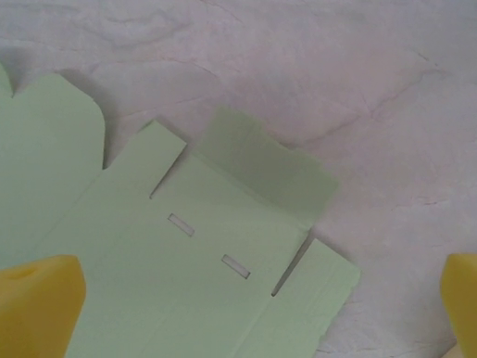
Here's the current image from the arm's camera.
Question: Lateral offset direction of the flat pale green box blank at (153, 256) relative to the TCP: left or right? Format: JSON
Answer: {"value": "left"}

Question: The flat pale green box blank at (153, 256) is how far from the camera? Use millimetres. Format: JSON
Answer: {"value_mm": 234}

